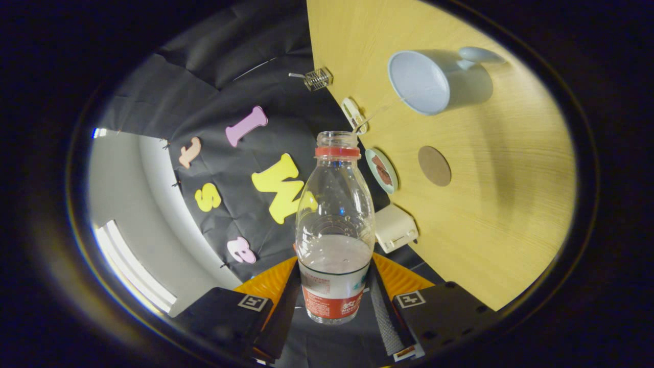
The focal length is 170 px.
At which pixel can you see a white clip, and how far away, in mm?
[352,113], 538 mm

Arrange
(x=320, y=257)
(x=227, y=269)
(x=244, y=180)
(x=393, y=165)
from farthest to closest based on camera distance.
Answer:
(x=227, y=269) → (x=244, y=180) → (x=393, y=165) → (x=320, y=257)

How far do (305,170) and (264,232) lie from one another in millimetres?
528

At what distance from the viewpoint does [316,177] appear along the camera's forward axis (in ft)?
0.343

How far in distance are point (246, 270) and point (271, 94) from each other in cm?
144.7

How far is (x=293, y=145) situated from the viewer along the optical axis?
0.828 meters

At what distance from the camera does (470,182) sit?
212 mm

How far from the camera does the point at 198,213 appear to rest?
3.375ft

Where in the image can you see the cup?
(439, 79)

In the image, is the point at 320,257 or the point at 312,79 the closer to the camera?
the point at 320,257

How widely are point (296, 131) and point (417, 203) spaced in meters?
0.692

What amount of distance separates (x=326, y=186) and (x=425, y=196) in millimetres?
421

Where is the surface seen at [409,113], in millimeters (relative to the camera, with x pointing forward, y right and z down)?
(298, 166, -190)

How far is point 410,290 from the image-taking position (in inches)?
2.86

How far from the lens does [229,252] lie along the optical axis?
41.68 inches

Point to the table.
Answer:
[500, 214]

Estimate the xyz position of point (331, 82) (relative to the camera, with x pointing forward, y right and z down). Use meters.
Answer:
(0.573, -0.002, -0.532)

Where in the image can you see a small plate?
(381, 170)

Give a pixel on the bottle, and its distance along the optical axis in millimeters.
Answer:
[334,230], 97 millimeters

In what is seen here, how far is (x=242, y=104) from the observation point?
2.629ft

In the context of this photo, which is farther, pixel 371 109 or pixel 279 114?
pixel 279 114

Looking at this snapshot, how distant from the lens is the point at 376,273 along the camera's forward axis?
0.099 m

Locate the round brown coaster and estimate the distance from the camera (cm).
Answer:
[434,165], 30.8 cm
